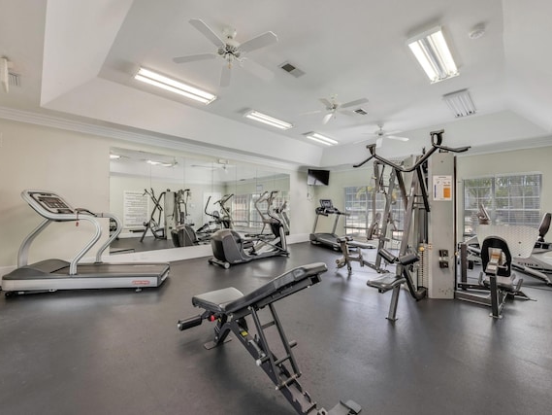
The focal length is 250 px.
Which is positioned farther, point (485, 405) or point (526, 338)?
point (526, 338)

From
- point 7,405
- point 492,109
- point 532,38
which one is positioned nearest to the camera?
point 7,405

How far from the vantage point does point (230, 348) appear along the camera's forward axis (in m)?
2.20

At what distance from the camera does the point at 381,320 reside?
9.29ft

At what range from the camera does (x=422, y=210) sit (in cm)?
374

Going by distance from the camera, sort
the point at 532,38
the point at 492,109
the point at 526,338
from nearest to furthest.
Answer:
1. the point at 526,338
2. the point at 532,38
3. the point at 492,109

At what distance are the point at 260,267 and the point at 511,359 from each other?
394 cm

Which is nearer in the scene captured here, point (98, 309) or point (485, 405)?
point (485, 405)

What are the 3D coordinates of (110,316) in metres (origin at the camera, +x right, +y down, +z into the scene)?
(-1.91, 1.25, 2.79)

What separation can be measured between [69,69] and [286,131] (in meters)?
4.74

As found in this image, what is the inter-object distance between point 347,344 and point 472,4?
3.65m

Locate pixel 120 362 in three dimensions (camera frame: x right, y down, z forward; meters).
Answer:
(-1.26, 1.24, 1.97)

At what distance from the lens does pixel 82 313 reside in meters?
2.85

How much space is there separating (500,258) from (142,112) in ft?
19.6

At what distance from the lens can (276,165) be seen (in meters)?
8.56

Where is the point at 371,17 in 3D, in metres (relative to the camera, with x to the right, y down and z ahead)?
(1.05, -2.12, 2.82)

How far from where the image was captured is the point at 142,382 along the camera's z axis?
174cm

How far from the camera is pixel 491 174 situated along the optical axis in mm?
6317

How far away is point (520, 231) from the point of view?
3559mm

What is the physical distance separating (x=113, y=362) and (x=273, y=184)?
7147 mm

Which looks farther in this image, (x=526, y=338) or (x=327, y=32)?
(x=327, y=32)

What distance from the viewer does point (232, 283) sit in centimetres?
421

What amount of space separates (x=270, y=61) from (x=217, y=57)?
843 mm
